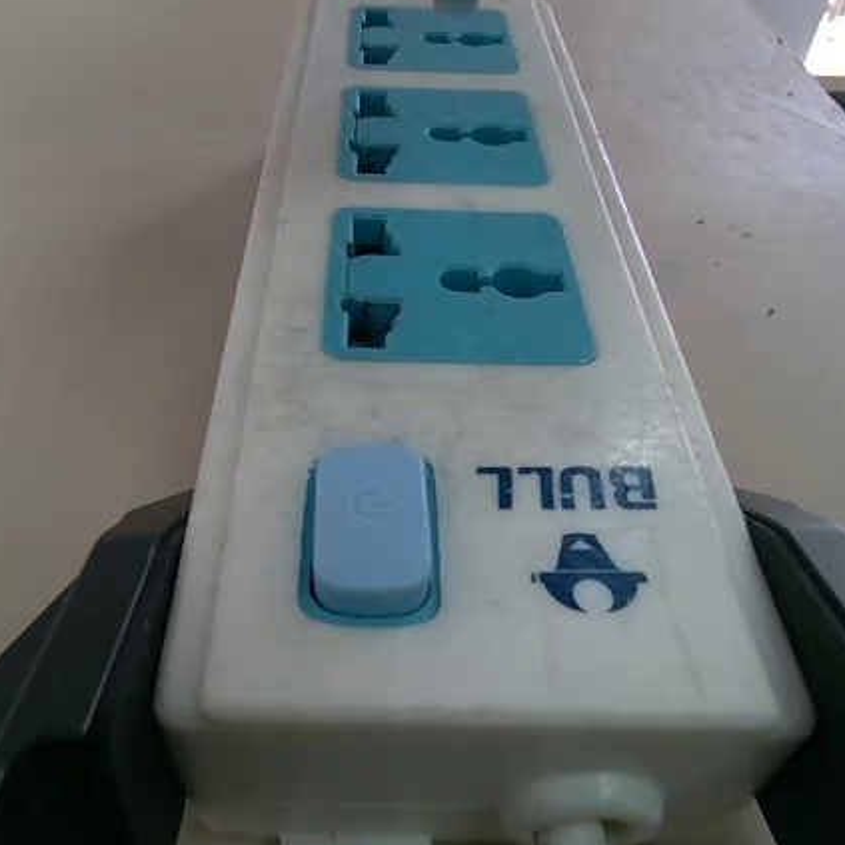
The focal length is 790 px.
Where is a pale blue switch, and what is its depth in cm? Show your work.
Position in the image: (374, 532)
Edge pixels: (310, 533), (432, 529)
Size in the image = √((432 - 310)² + (533 - 529)²) = 122 px
True size ≈ 1.1 cm
Distance = focal length × true size / size in the image = 790 × 1.1 / 122 = 7.1 cm
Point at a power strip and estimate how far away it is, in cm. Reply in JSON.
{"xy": [476, 616], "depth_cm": 7.0}
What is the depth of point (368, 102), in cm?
14.1
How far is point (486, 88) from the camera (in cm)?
14.2
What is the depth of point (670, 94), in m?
0.211
